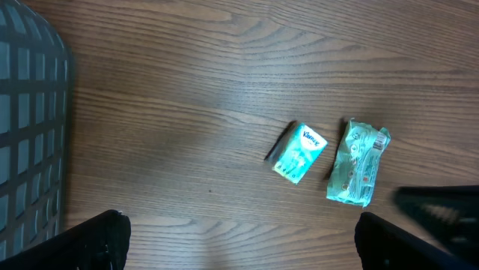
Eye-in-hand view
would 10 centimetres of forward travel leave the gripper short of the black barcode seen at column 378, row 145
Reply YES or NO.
YES.
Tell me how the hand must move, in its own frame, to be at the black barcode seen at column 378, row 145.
Right: 0.200 metres, then down: 0.095 metres, then forward: 0.238 metres.
